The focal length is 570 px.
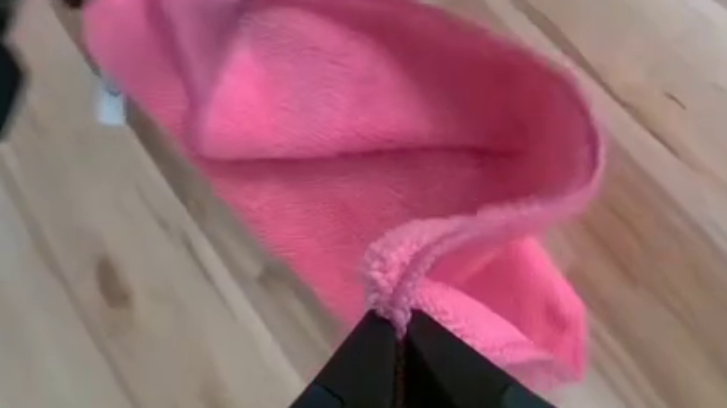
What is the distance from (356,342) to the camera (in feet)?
0.292

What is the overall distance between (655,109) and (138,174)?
25.2 centimetres

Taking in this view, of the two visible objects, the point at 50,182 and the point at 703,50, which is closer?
the point at 703,50

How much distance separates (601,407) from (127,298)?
23.9 cm

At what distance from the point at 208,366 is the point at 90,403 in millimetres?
86

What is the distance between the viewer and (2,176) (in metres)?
0.356

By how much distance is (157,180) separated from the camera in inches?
12.03

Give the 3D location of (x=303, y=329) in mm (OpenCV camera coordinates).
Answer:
(-28, 59, 263)

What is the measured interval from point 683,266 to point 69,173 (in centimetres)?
31.8

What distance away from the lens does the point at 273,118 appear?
225 millimetres

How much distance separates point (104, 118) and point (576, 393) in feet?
0.926

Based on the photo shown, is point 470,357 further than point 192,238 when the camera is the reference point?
No

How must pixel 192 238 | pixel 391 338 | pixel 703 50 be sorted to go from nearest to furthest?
pixel 391 338, pixel 703 50, pixel 192 238

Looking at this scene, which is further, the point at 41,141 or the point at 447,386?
the point at 41,141

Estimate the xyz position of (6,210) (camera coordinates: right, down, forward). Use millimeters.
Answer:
(-226, 4, 352)

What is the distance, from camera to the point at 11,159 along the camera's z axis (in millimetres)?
354

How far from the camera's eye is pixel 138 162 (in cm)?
31.2

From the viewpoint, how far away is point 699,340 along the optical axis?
0.663 feet

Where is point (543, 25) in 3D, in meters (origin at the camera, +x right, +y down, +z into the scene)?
(0.072, -0.071, 0.236)

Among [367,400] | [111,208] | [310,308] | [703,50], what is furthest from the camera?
[111,208]

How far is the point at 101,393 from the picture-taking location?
0.306m

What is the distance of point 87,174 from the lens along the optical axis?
0.326m

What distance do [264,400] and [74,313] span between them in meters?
0.134
